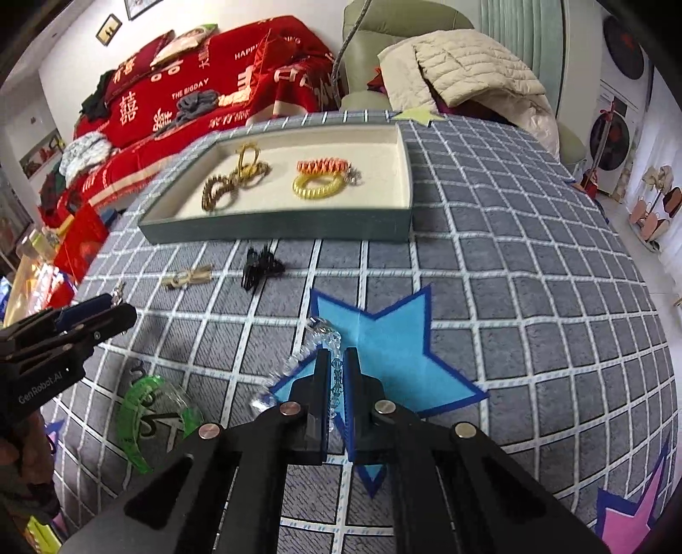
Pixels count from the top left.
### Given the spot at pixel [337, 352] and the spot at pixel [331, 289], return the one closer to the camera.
spot at pixel [337, 352]

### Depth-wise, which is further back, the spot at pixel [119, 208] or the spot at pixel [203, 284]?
spot at pixel [119, 208]

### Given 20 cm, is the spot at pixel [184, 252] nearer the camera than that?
No.

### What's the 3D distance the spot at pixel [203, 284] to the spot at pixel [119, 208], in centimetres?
177.5

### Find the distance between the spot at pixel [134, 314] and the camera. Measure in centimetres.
14.9

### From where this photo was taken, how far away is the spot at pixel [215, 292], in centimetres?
20.2

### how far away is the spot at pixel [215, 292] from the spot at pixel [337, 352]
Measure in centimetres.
11.6

